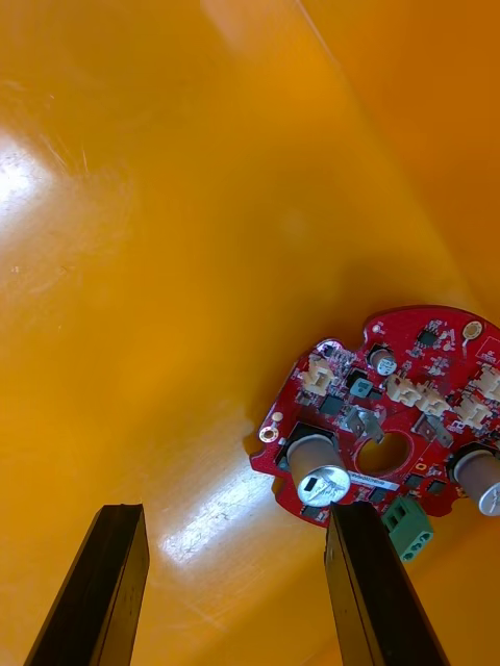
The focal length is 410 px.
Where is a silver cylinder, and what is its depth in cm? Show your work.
Pixel: (317, 472)
Opposite edges: (294, 480), (341, 460)
Size in the image = √((341 - 294)² + (480 - 460)²) = 51 px
True size ≈ 1.5 cm
Distance from the camera = focal length · true size / size in the image = 410 · 1.5 / 51 = 12.1 cm
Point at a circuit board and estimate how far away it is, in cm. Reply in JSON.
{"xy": [440, 382], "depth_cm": 12.7}
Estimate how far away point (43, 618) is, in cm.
13.9
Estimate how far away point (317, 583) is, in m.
0.159
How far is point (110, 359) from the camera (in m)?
0.119
